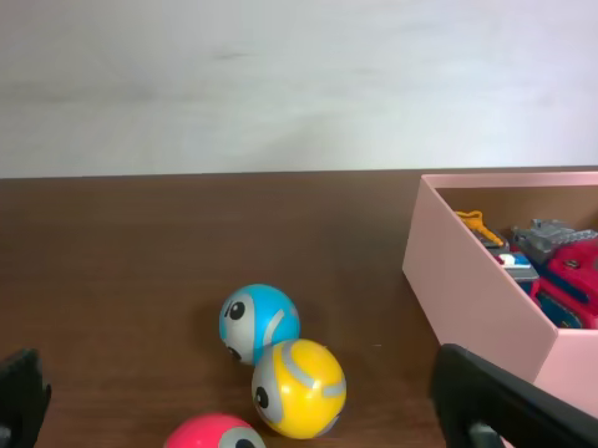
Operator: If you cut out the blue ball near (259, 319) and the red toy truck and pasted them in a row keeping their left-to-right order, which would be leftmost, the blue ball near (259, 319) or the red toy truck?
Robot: the blue ball
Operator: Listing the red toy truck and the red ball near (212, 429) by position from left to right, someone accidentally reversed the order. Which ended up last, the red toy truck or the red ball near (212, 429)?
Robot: the red ball
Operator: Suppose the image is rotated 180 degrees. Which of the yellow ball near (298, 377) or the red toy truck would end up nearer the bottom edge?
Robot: the red toy truck
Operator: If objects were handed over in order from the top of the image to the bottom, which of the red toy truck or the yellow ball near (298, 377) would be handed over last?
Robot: the yellow ball
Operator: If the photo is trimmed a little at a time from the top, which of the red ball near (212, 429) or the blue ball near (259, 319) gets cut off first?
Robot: the blue ball
